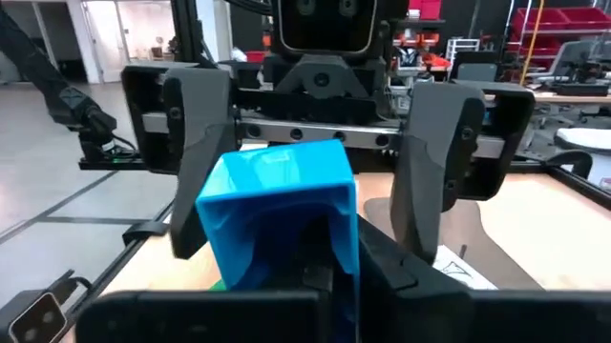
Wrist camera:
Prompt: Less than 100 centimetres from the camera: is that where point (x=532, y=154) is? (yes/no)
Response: yes

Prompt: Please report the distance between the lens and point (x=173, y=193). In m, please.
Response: 2.359 metres

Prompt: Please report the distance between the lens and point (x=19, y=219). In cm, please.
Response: 201.4 centimetres

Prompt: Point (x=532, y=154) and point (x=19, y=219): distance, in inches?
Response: 108.9 inches

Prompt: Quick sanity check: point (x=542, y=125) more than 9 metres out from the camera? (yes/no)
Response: no

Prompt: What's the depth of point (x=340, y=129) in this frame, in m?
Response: 0.143 metres

